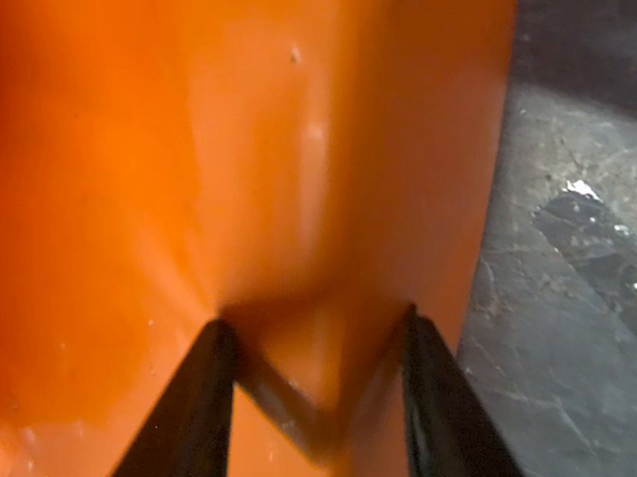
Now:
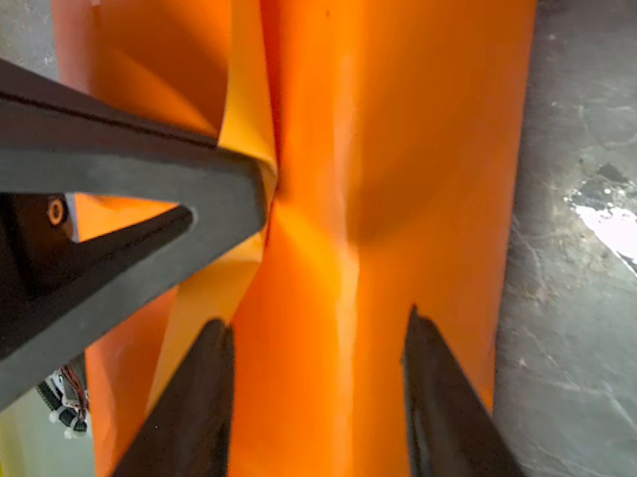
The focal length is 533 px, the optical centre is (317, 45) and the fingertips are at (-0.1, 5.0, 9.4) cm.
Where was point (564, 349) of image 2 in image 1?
[514, 361]
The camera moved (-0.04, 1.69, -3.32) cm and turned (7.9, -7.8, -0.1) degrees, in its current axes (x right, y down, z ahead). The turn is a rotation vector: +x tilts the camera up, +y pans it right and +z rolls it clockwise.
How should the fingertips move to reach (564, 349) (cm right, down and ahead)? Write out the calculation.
Match in image 1: (514, 361)
Lens distortion: small
With the camera's turn undone = (514, 361) rotated by (-7.9, 7.8, 0.1) degrees = (627, 497)
Shift in y = 497 - 349 = 148 px
Pixels from centre = 497 - 45 = 452 px
Depth = (focal length * move down - pixels from centre * move ahead) / shift = (533 * 1.69 - 452 * (-3.32)) / 148 = (900.77 - (-1500.64)) / 148 = 2401.41 / 148 = 16.2 cm
Right of the camera ~ 7.5 cm
Down from the camera ~ 8.7 cm
Offset = (right, down, depth) - fingertips = (7.5, 8.7, 16.2) - (-0.1, 5.0, 9.4) = (7.6, 3.7, 6.8) cm
If I closed now, would that point be between the fingertips? no
